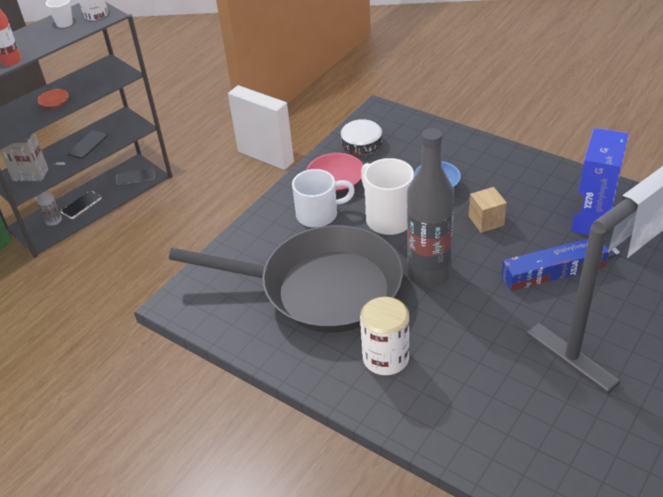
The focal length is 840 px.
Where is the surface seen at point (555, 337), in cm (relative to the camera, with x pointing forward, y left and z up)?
(135.4, -35.9, -14.4)

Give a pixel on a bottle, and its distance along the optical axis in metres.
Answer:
[430,217], 1.354 metres

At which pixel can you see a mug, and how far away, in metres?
(319, 204), 1.561 metres

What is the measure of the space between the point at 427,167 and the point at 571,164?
49.7 centimetres

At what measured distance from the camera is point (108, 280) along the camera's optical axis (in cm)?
279.1

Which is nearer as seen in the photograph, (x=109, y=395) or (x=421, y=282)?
(x=421, y=282)

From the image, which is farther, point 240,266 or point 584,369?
point 240,266

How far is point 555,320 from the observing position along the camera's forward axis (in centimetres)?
139.6

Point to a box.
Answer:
(598, 177)

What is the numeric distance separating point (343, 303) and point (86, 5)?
1.672m

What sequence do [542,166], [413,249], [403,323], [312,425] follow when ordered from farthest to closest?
[312,425]
[542,166]
[413,249]
[403,323]

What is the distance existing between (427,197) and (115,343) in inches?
60.75

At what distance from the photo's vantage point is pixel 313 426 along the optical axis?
232.7 cm

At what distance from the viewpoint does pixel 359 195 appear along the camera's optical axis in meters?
1.656

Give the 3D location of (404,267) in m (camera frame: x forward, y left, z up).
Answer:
(1.507, -0.130, -0.033)

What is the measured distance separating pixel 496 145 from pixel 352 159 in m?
0.303

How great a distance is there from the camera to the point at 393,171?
1574 mm

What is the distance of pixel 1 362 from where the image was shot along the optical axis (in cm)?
256.7

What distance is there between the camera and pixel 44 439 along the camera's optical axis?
7.723ft

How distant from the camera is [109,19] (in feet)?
8.830

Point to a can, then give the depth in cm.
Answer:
(385, 336), 126.6 cm
